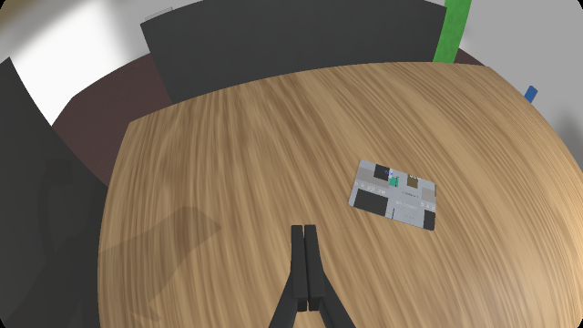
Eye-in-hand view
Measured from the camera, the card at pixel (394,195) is 17 centimetres away.
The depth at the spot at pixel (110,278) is 12 centimetres.
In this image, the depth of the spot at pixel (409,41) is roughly 59 centimetres.
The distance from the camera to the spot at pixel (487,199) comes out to 16 centimetres.
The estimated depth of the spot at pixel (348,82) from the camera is 29 centimetres.
